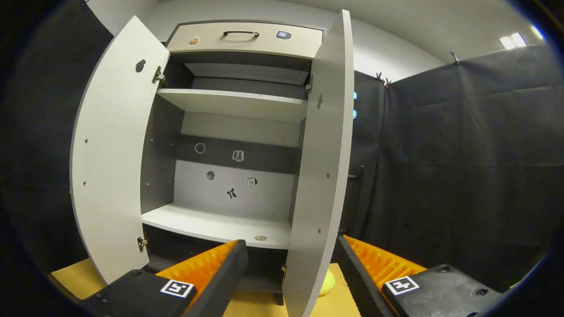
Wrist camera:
> What's the range from the camera to point (382, 235) in metres? Leave out the unit.
0.982
> How far away does point (146, 179) sit from the point where this was shot in metres? Leave out the unit.
0.515
> How big is the depth gap between point (369, 48) and point (233, 188) in metres? Leave out the unit.
1.208
> What's the range from the camera to point (347, 196) in metres? Leave out the unit.
1.144
> Point (394, 197) vs point (286, 193): is the first one nearer the camera?
nope
> How far apart are point (394, 197) and point (233, 188) in real space, point to point in metres? Leave out the unit.
0.890
